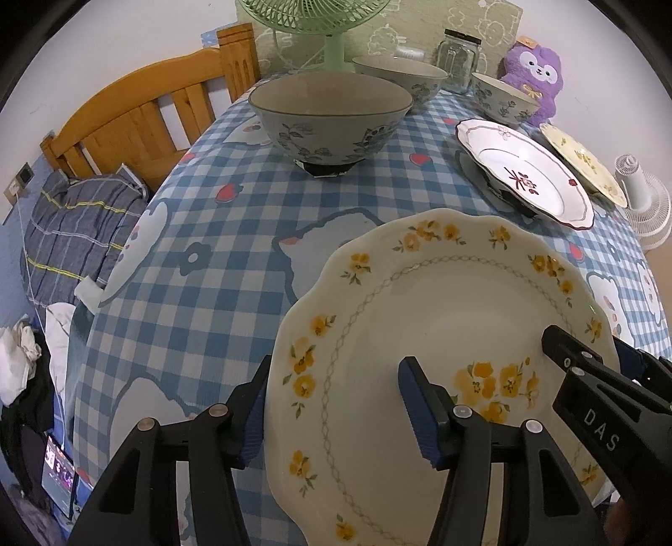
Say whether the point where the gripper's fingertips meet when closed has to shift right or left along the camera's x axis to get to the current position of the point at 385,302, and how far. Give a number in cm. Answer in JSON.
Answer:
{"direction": "right", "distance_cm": 2.5}

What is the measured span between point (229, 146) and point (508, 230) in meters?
0.272

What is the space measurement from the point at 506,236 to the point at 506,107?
0.301 meters

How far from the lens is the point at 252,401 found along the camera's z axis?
82mm

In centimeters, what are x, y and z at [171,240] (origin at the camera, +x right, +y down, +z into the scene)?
(-13.4, -4.3, 17.4)

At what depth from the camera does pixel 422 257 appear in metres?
0.139

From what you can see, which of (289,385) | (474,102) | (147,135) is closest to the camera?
(289,385)

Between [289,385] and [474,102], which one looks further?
[474,102]

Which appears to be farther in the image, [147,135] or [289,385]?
[147,135]

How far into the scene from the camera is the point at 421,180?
203 mm

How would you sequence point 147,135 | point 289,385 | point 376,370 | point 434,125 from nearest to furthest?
point 289,385
point 376,370
point 434,125
point 147,135

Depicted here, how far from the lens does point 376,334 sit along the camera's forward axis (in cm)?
12.8

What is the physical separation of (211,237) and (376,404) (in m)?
0.160

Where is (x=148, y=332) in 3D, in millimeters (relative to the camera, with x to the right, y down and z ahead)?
(-128, 26, 138)

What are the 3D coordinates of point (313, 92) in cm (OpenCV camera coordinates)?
(-2.4, -18.6, 18.5)

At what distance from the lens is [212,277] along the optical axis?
15.8cm

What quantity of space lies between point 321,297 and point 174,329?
0.103m

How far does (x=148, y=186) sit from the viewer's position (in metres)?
0.644

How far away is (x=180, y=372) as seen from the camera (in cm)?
12.8

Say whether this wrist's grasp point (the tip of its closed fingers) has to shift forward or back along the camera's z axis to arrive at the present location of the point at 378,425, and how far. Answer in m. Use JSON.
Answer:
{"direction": "back", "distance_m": 0.020}

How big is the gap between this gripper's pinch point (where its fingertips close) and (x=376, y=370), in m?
0.021

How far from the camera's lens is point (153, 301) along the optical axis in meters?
0.148

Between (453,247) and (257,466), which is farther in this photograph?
(453,247)

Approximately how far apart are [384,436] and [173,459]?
0.092 meters

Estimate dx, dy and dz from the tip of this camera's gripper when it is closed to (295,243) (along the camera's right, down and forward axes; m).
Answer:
(-0.029, -0.069, 0.040)

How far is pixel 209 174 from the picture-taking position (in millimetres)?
208

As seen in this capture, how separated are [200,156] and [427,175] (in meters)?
0.242
